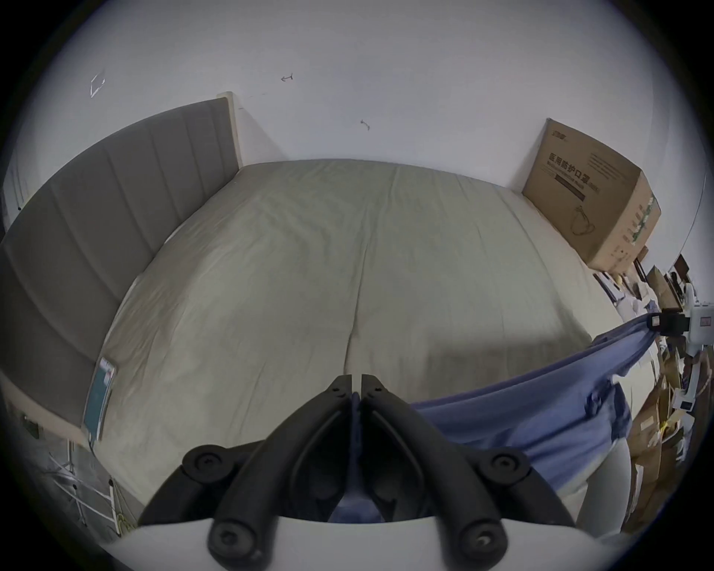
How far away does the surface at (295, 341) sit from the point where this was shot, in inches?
About 11 in.
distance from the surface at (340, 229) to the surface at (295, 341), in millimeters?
It's about 270 mm.
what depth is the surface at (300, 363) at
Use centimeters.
Roughly 26 cm.
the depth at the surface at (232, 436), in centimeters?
The camera is 18 cm from the surface at (232, 436).
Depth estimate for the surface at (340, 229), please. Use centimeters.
It's roughly 45 cm from the lens.
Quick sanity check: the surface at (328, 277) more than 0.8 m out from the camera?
no
